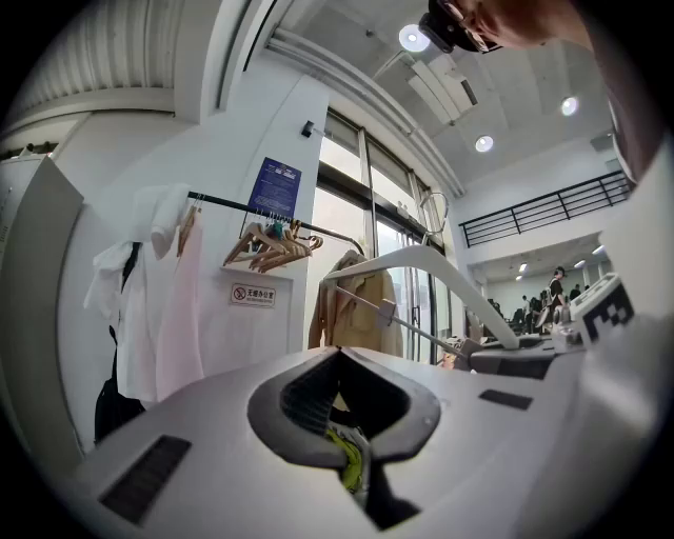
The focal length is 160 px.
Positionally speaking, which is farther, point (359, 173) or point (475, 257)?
point (475, 257)

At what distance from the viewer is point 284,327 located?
0.898m

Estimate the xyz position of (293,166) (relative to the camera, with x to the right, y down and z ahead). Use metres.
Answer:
(-0.344, -0.806, 1.097)

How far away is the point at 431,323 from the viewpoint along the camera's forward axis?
254.2cm

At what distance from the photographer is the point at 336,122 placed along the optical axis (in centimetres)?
241.6

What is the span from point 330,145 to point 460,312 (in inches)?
165.09

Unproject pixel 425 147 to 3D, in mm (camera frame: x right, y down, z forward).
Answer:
(2184, -3002, 3049)

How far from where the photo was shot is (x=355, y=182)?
190.7cm

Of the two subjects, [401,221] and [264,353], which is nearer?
[264,353]

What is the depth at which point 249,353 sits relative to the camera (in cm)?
75.6

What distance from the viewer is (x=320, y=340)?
0.867m

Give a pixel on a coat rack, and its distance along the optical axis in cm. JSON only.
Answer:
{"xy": [228, 202], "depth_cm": 53.5}

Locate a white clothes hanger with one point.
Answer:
(421, 255)

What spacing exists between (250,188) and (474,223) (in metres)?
5.389

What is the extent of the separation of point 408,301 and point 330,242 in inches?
58.72

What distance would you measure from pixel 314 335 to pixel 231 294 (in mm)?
521

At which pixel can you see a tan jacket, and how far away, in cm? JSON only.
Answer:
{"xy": [338, 322], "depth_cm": 72.2}

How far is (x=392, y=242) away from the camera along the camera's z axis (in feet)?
7.627

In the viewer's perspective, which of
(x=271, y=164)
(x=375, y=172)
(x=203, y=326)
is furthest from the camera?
(x=375, y=172)

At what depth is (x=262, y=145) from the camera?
38.08 inches
